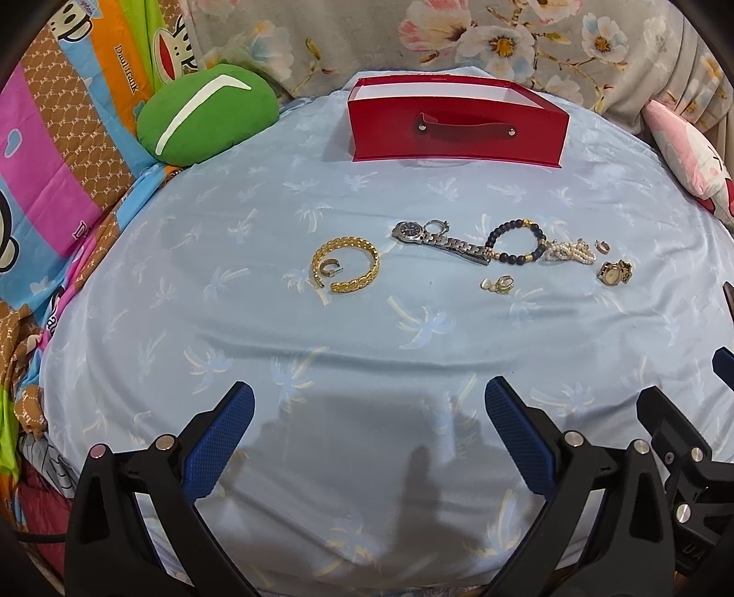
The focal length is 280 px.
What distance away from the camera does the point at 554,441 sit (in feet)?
0.208

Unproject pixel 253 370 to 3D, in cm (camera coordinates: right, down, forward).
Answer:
(-8.2, 5.3, 18.8)

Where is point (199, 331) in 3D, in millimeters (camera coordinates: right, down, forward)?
(-147, 29, 215)

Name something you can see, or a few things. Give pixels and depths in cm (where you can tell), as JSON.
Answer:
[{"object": "silver watch", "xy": [438, 241], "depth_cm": 24.0}, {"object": "pearl bracelet", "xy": [571, 250]}, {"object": "green cushion", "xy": [206, 115], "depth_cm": 45.8}, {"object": "gold watch", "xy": [614, 273]}, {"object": "open red box", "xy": [456, 131], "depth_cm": 29.5}, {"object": "gold chain bracelet", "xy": [346, 271]}]

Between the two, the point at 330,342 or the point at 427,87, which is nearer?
the point at 330,342

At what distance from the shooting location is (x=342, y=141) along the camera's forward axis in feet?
1.404

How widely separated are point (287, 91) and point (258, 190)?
1.570 ft

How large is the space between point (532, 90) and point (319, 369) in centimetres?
85.7

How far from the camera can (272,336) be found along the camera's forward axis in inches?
8.02

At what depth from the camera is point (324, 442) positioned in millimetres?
154

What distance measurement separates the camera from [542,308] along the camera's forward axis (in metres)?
0.189

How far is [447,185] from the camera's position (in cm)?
30.5

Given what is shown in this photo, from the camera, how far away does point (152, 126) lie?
409 millimetres

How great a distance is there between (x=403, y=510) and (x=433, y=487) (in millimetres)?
22

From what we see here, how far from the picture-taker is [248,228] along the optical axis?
29.6cm

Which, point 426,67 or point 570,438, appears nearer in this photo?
point 570,438

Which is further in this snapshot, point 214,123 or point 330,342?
point 214,123

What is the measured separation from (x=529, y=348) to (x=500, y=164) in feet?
0.951
